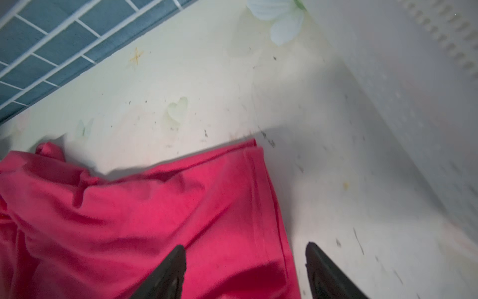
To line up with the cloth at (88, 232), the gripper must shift left.
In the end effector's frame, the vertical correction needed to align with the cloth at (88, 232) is 86 mm down.
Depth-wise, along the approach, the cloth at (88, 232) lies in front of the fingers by 87 mm.
